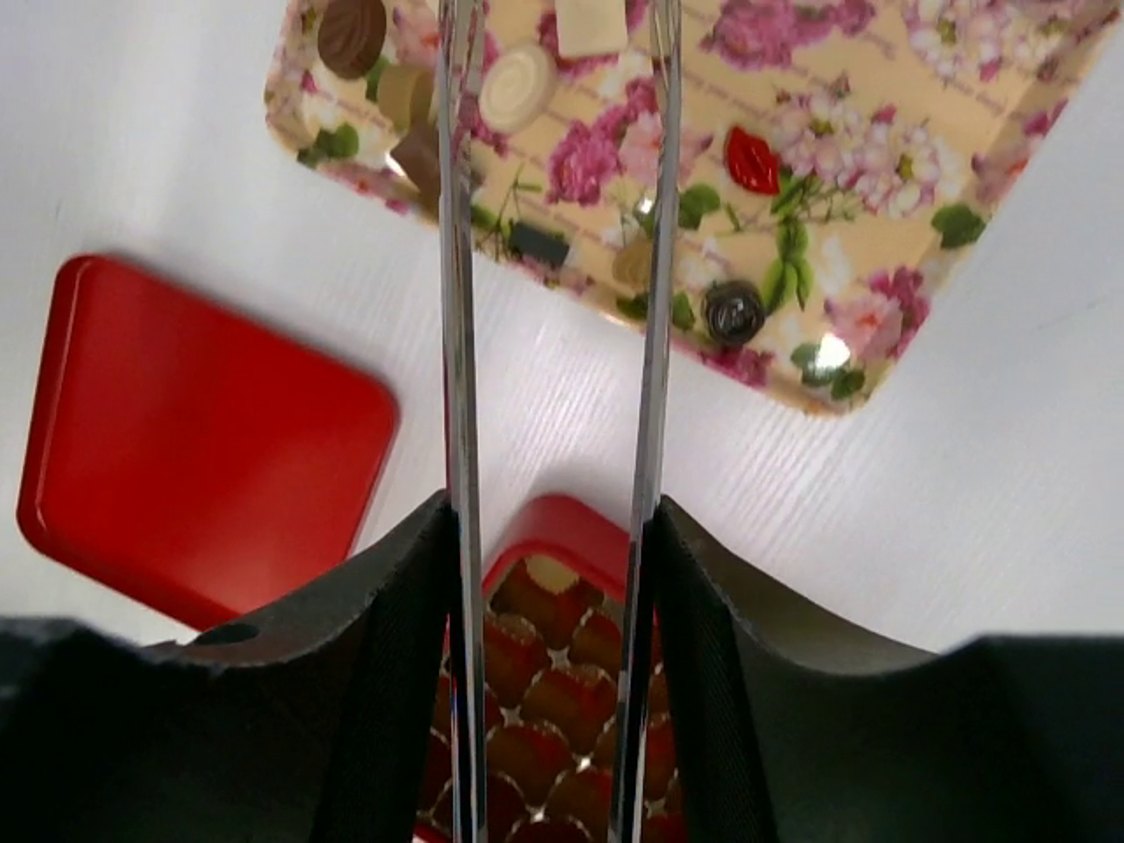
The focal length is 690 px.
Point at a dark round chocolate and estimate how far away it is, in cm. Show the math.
Location: (731, 306)
Edges: (726, 281), (742, 344)
Size in pixels = √((742 − 726)² + (344 − 281)²) = 65 px
Real size ≈ 2.8 cm
Distance from the camera = focal length × real size ÷ size in pixels = 690 × 2.8 ÷ 65 = 29.7 cm
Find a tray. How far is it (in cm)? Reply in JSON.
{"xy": [903, 113], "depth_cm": 27.3}
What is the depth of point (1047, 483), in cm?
31.2
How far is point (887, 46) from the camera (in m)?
0.267
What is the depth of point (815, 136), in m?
0.280
